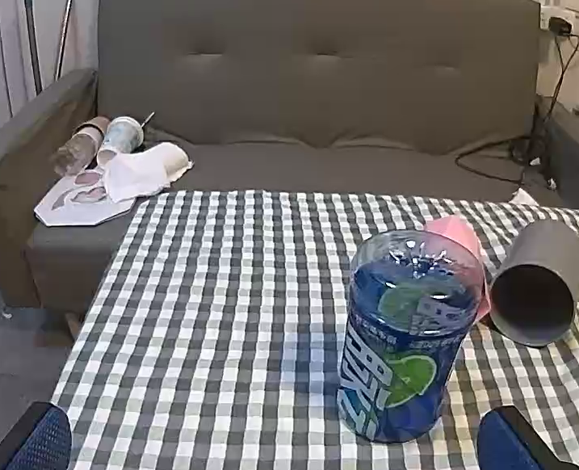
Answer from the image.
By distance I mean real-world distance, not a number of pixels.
- distance the spot at pixel column 395, row 46 to the spot at pixel column 520, row 22: 0.358 metres.
- the spot at pixel column 563, row 15 behind the spot at pixel column 320, row 442 (depth): 0.892 metres.
- the spot at pixel column 520, row 22 distance to camera: 1.121 metres.
- the spot at pixel column 205, row 136 distance to camera: 1.216 metres.
- farther item, the spot at pixel column 205, row 461 vs the spot at pixel column 395, row 46: The spot at pixel column 395, row 46.
